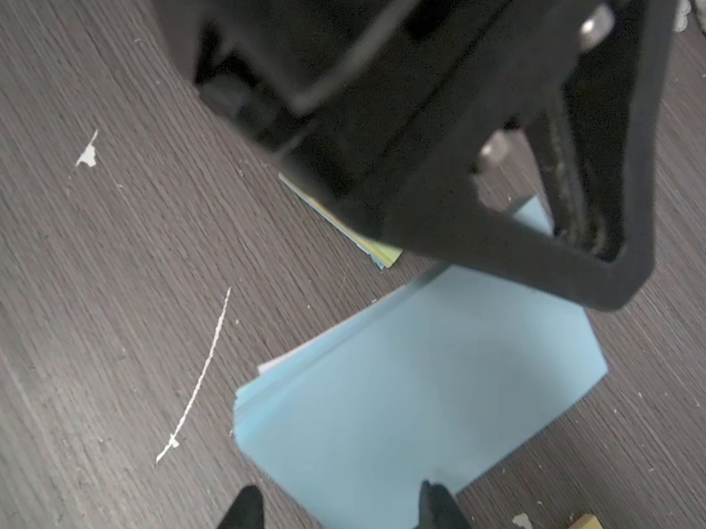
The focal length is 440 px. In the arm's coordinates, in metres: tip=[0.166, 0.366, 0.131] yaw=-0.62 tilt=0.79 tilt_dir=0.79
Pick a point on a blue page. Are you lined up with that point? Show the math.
Blue page: pixel (410, 401)
Where the gripper would land, going straight down: (354, 505)
Error right in the image ~ 0.010 m
Error up in the image ~ 0.020 m
Image right, in the arm's axes = (cos(yaw), sin(yaw)) = (cos(-0.62), sin(-0.62)) = (0.814, -0.581)
Image up, in the arm's axes = (-sin(yaw), cos(yaw)) = (0.581, 0.814)
Move = error right * image right + error up * image up = 0.010 * (0.814, -0.581) + 0.020 * (0.581, 0.814) = (0.020, 0.010) m
Goal = tip + move = (0.166, 0.366) + (0.020, 0.010) = (0.186, 0.376) m
Length of the move = sqrt(0.020**2 + 0.010**2) = 0.022 m
Lined up (within 0.02 m)? 0.022 >= 0.02, so no
